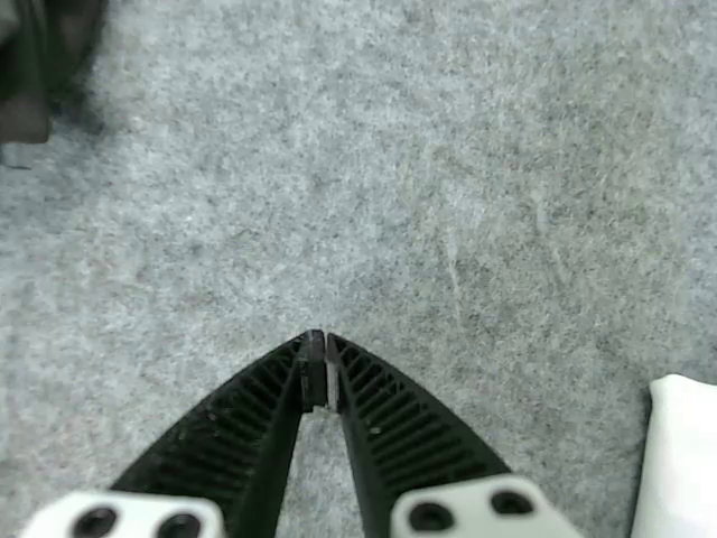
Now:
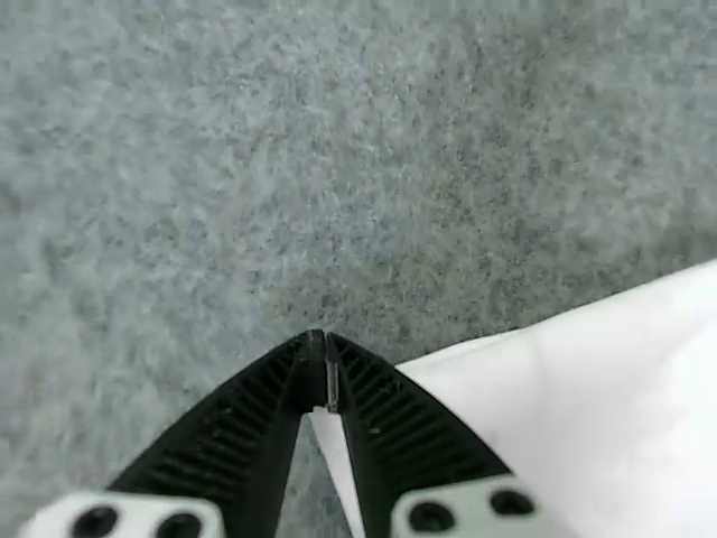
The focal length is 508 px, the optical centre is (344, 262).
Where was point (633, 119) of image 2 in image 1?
out of view
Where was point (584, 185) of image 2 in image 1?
out of view
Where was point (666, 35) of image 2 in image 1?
out of view
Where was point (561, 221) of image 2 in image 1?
out of view
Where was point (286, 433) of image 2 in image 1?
on the gripper
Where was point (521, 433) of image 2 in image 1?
out of view
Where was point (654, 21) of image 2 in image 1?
out of view
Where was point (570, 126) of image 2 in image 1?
out of view
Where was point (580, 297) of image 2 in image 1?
out of view
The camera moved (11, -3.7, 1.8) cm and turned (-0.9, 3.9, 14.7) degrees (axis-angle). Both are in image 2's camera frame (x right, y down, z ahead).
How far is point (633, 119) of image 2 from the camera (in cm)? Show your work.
In image 1: out of view, so can't triangulate
Depth ≈ 14.7 cm
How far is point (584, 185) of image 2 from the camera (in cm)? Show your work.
In image 1: out of view, so can't triangulate
Depth ≈ 14.5 cm
